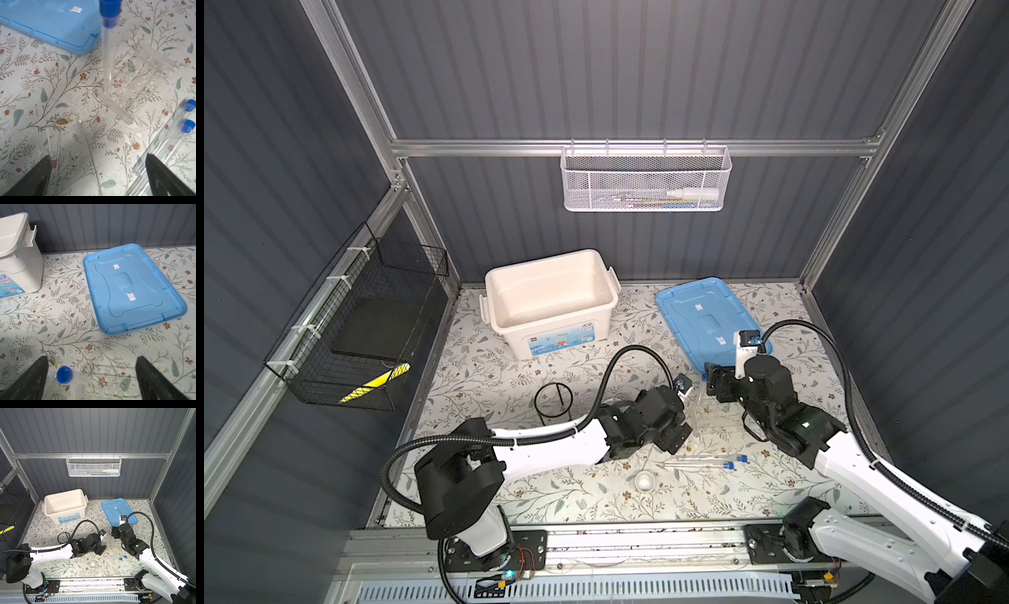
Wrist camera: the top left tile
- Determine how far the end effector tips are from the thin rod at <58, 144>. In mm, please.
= 126
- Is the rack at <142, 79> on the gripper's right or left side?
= right
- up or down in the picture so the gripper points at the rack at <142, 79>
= up
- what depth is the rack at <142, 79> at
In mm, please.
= 230
